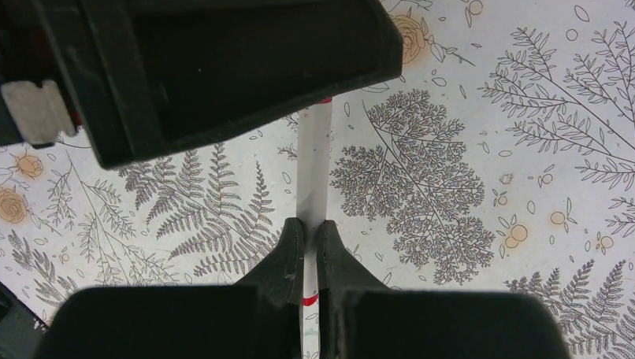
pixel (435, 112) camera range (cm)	20.8
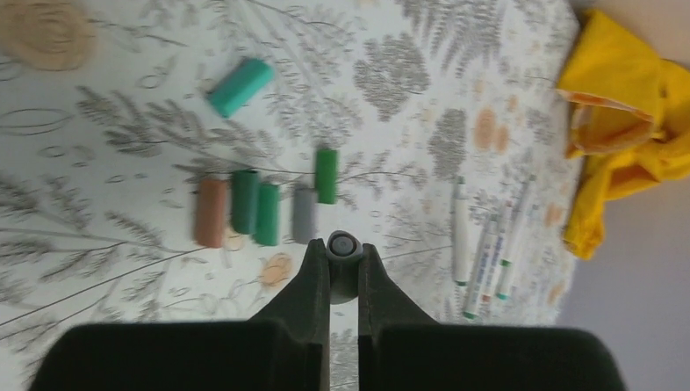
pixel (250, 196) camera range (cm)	18.1
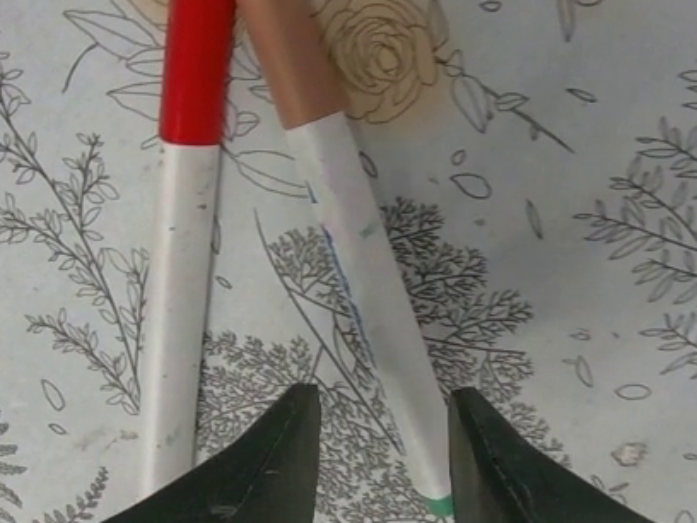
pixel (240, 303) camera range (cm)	16.9
